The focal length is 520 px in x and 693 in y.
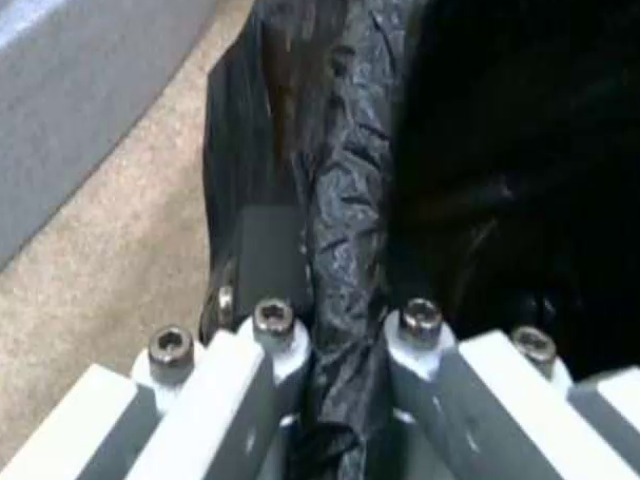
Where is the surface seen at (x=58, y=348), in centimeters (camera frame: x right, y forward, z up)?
(-24.6, 46.7, -7.7)

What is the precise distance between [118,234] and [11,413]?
0.17m

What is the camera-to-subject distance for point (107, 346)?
47.5 centimetres

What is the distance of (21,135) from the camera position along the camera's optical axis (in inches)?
17.56

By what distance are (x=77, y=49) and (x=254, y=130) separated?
0.40 metres

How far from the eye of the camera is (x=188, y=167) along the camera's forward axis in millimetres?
587

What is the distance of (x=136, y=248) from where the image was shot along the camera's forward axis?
528mm

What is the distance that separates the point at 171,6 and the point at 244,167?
1.586 ft

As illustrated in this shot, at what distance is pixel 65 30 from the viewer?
0.45 m

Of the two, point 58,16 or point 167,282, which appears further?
point 167,282

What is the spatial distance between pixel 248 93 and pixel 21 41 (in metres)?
0.36

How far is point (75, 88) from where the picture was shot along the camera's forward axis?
1.585 ft

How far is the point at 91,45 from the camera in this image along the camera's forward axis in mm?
481

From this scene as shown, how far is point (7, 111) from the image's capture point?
0.42 metres

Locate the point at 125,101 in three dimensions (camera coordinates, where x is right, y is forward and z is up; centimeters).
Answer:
(-22.1, 56.2, 11.8)

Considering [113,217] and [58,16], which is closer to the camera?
[58,16]

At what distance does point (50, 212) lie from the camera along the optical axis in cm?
51.8

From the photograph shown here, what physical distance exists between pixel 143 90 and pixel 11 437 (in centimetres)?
31.0

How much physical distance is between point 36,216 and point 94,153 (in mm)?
80

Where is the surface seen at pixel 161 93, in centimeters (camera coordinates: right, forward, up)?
(-19.8, 62.3, 13.8)
